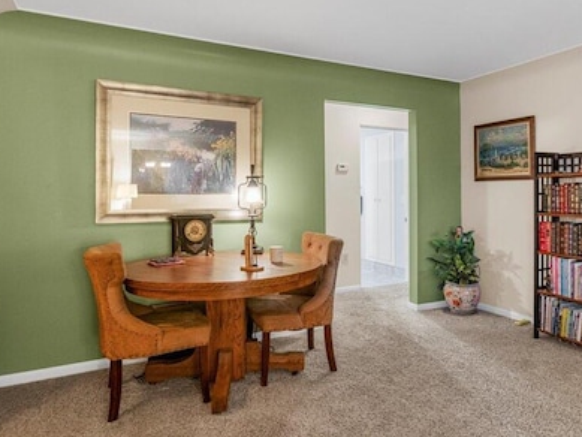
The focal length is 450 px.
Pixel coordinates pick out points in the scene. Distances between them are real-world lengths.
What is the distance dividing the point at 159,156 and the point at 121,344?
1.51 metres

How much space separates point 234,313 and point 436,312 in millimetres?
2615

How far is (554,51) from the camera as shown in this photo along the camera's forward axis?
3.67 metres

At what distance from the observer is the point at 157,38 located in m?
3.66

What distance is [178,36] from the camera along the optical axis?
370 cm

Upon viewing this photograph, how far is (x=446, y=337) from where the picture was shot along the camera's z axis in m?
3.89

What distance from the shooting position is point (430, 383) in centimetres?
299

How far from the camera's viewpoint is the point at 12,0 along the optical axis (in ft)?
10.3

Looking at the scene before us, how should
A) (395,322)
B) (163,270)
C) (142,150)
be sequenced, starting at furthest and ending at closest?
(395,322)
(142,150)
(163,270)

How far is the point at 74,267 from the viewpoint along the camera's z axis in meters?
3.56

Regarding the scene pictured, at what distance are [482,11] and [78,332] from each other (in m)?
3.69

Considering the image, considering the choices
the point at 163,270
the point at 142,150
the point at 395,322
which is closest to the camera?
the point at 163,270

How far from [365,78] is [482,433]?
3306mm

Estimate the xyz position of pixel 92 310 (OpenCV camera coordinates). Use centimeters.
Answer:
(-141, 65, 363)

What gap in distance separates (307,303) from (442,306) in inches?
90.6

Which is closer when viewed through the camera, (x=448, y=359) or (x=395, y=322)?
(x=448, y=359)

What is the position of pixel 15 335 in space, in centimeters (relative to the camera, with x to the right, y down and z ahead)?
(-182, 78, 347)

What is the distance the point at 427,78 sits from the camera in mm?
4710

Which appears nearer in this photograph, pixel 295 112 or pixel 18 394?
pixel 18 394

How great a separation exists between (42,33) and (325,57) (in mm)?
2181

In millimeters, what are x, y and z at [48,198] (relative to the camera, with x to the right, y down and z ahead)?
(-1664, -158, 3475)

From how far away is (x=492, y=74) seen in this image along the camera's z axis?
442 centimetres
